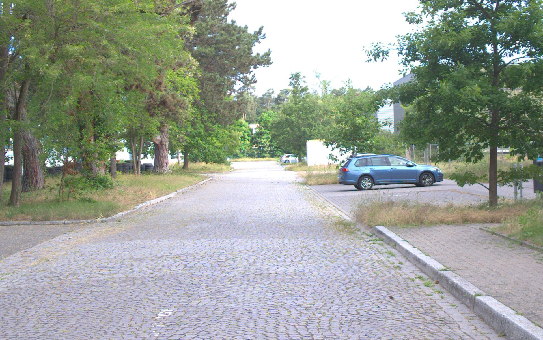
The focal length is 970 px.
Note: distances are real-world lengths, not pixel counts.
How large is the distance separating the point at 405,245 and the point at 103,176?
21373 mm

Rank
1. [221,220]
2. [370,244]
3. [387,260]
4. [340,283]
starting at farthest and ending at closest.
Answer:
[221,220] > [370,244] > [387,260] > [340,283]

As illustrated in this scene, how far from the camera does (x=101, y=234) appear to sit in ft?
67.5

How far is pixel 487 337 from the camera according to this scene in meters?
8.61

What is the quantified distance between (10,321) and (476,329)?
4488 mm

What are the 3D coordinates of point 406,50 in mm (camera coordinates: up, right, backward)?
(2465, 2947, -20825)

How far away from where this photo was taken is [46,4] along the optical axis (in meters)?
22.4

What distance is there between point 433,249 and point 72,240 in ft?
25.8

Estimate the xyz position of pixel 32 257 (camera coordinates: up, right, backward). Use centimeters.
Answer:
(-152, -401, -1639)

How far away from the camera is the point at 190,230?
19.9m

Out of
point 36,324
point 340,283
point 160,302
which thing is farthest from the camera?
point 340,283

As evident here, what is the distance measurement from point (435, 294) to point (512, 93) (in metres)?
9.24

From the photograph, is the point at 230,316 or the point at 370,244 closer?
the point at 230,316

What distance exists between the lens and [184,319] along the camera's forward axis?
354 inches

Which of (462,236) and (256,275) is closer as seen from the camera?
(256,275)

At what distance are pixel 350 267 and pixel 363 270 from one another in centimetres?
37

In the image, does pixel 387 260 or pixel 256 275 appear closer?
pixel 256 275

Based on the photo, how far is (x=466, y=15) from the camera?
21443mm

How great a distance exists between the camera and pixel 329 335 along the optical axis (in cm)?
846

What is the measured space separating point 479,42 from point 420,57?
1378 mm

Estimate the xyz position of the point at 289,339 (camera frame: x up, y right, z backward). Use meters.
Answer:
(-1.43, 0.17, -8.10)

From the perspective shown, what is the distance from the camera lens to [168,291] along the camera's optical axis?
432 inches

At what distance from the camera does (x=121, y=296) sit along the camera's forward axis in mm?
10762
